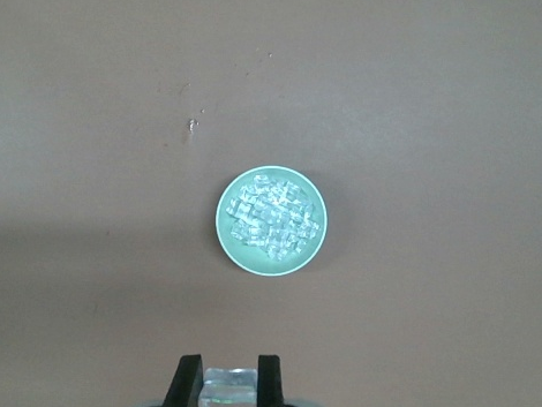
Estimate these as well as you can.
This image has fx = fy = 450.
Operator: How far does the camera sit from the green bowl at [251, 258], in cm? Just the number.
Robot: 57.1
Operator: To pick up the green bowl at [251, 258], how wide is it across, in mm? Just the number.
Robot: 137
